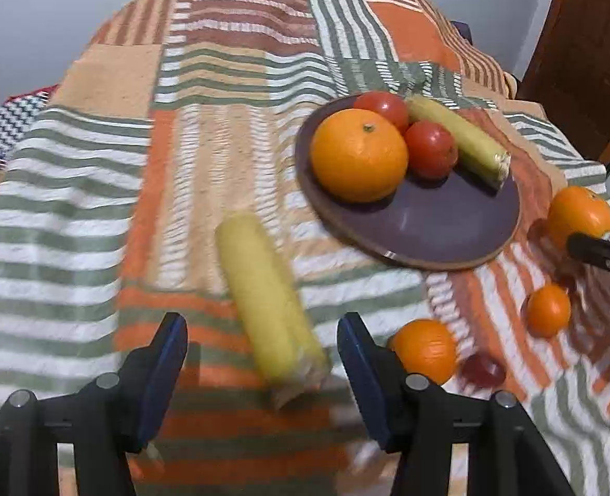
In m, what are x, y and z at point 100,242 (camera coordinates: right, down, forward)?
(-0.137, -0.003, 0.184)

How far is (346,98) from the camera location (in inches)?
10.89

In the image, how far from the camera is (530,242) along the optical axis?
214 mm

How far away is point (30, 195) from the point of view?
0.163m

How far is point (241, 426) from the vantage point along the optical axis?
0.131 m

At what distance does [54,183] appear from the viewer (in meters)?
0.179

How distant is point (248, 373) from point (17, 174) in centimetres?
21.8

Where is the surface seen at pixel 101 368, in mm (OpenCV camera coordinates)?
(-117, 73, 150)

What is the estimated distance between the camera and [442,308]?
180 millimetres

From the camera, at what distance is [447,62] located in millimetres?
378

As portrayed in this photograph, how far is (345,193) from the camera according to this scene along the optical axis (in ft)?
0.671

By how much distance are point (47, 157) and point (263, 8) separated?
0.332 m

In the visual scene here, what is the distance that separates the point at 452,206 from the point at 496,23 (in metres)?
1.922

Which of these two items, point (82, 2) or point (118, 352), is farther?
point (82, 2)

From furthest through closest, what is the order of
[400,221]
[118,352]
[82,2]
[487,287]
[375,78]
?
[82,2]
[375,78]
[400,221]
[487,287]
[118,352]

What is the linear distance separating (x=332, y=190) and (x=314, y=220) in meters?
0.023

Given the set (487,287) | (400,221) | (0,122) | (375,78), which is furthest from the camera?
(0,122)

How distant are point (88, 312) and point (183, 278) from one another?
2.70 inches

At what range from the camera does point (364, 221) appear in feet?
0.691

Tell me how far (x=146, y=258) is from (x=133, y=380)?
132 mm

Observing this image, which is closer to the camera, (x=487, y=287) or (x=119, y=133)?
(x=487, y=287)

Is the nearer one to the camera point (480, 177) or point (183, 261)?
point (183, 261)

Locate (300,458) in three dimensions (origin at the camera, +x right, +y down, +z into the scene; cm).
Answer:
(0.1, 9.6, 12.3)
